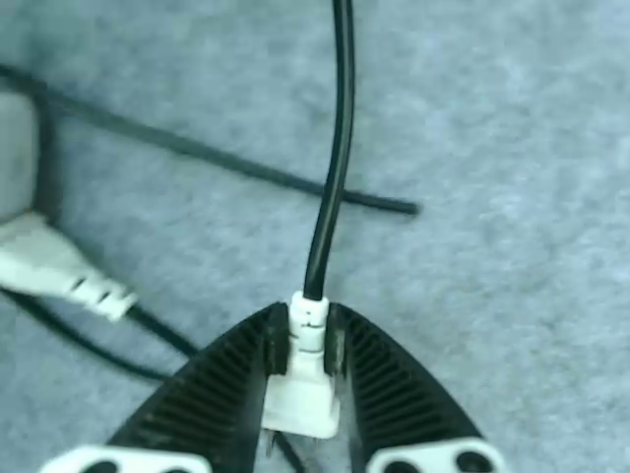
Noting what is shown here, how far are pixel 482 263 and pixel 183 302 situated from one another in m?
0.09

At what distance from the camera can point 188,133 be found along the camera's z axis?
0.12 m

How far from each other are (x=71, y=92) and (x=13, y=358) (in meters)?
0.09

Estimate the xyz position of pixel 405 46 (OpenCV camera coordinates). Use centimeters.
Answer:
(1.9, -4.7, 10.9)

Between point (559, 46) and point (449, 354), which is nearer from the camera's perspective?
point (559, 46)

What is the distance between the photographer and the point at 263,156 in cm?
12.1

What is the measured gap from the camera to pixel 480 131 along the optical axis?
11.5 cm

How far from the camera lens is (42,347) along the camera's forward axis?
0.15m

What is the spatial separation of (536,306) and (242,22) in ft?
0.37

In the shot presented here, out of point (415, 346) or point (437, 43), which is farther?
point (415, 346)

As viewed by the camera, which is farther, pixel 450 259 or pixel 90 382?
pixel 90 382

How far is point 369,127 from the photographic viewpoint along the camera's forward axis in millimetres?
116

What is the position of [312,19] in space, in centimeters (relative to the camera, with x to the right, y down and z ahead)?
(-0.4, -5.3, 10.9)

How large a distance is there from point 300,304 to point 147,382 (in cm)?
6.8

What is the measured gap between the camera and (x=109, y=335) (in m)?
0.14

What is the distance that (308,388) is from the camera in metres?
0.12

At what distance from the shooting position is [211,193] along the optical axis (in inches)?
4.94

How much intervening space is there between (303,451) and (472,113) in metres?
0.12

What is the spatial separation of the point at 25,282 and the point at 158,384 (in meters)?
0.05

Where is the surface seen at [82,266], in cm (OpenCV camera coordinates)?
(-6.9, 0.8, 12.5)

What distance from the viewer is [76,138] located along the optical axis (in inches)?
4.84
